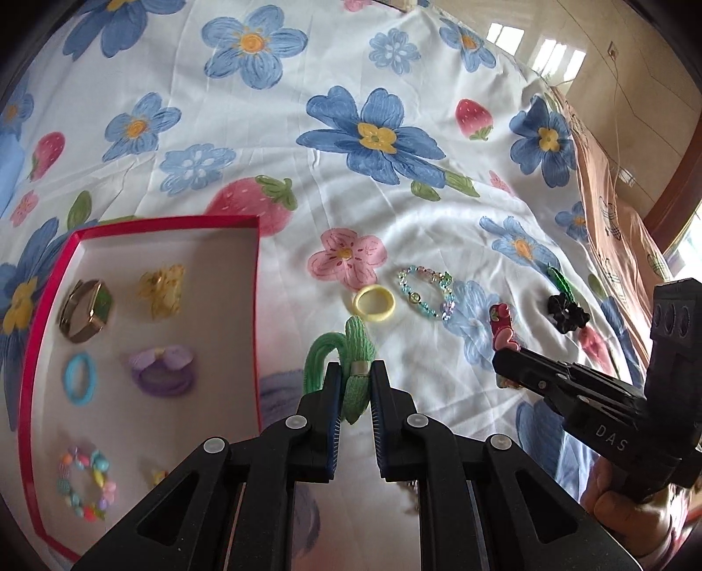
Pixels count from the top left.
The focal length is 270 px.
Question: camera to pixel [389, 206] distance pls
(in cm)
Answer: I'd say 32.8 cm.

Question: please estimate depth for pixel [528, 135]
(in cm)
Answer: Pixel [528, 135] sits about 51.8 cm away.

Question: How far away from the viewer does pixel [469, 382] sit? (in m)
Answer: Around 0.215 m.

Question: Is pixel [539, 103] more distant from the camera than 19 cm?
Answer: yes

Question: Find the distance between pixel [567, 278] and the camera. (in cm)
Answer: Roughly 37.1 cm.

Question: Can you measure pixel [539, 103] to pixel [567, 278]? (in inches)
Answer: Roughly 21.6 in in a straight line.

